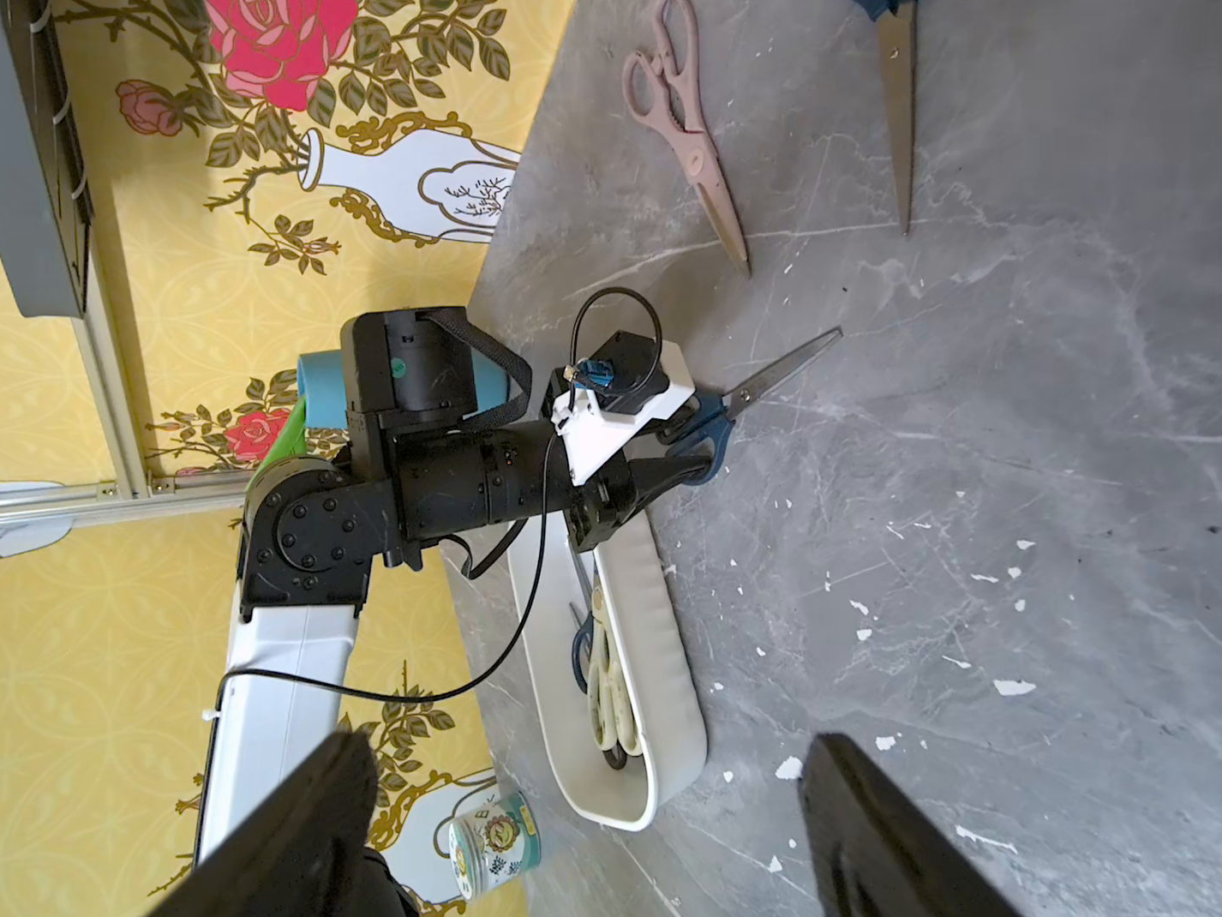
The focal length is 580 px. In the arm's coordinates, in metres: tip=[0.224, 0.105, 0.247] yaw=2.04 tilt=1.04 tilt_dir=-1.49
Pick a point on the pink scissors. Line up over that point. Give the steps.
Pink scissors: pixel (670, 76)
Where the gripper would land: (1119, 531)
Error right in the picture ≈ -0.263 m
Error up in the picture ≈ 0.243 m
Picture right, in the arm's axes = (cos(yaw), sin(yaw)) = (cos(2.04), sin(2.04)) = (-0.452, 0.892)
Picture up, in the arm's axes = (-sin(yaw), cos(yaw)) = (-0.892, -0.452)
Move = error right × picture right + error up × picture up = -0.263 × (-0.452, 0.892) + 0.243 × (-0.892, -0.452) = (-0.098, -0.344) m
Target = tip + move = (0.224, 0.105) + (-0.098, -0.344) = (0.126, -0.239) m
Length of the move = √((-0.098)² + (-0.344)²) = 0.358 m
Lined up already (within 0.02 m)? 0.358 ≥ 0.02, so no
